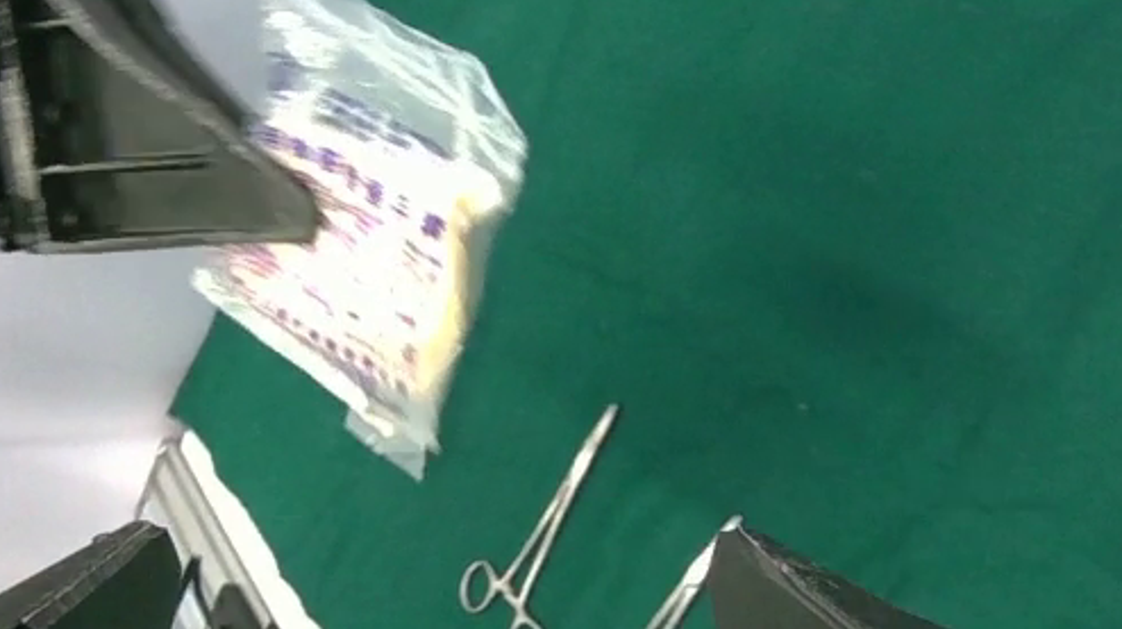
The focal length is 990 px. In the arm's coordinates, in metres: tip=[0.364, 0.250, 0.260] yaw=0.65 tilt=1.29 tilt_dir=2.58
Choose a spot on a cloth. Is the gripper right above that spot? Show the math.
Cloth: at (964, 241)
Going straight down, the gripper lands at: (1069, 603)
Offset right in the image ~ -0.015 m
Offset up in the image ~ 0.126 m
Image right, in the arm's axes = (cos(yaw), sin(yaw)) = (cos(0.65), sin(0.65)) = (0.796, 0.605)
Image up, in the arm's axes = (-sin(yaw), cos(yaw)) = (-0.605, 0.796)
Move = offset right * image right + offset up * image up = -0.015 * (0.796, 0.605) + 0.126 * (-0.605, 0.796) = (-0.088, 0.091) m
Target = tip + move = (0.364, 0.250) + (-0.088, 0.091) = (0.276, 0.341) m
Distance to move = sqrt((-0.088)**2 + 0.091**2) = 0.127 m
Lined up (within 0.02 m)? 0.127 >= 0.02, so no
